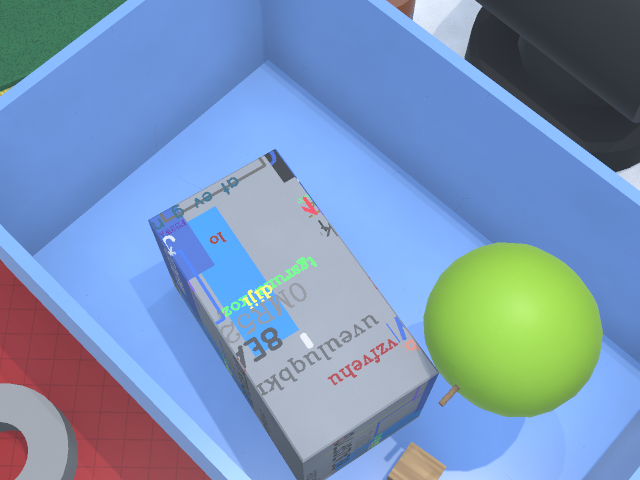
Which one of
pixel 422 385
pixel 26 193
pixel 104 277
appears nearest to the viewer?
pixel 422 385

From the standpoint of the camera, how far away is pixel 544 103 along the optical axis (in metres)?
0.485

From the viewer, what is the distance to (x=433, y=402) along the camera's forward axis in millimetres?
448

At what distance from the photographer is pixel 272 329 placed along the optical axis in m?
0.376

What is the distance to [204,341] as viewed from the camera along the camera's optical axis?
461mm

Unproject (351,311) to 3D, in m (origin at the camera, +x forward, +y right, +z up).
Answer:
(0.380, 0.014, -0.031)

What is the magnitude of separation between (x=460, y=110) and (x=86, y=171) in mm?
198

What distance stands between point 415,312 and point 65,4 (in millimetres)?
276

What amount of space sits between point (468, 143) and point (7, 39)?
0.909 feet

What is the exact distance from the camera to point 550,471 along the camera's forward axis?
0.434 m

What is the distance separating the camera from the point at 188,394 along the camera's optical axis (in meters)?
0.449

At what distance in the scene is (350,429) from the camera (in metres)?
0.359

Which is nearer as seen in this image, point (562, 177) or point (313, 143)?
point (562, 177)

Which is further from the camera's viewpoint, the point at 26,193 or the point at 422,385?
the point at 26,193

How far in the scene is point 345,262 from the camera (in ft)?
1.277

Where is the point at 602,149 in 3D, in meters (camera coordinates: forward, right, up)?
(0.476, 0.153, 0.049)

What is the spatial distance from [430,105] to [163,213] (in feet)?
0.459
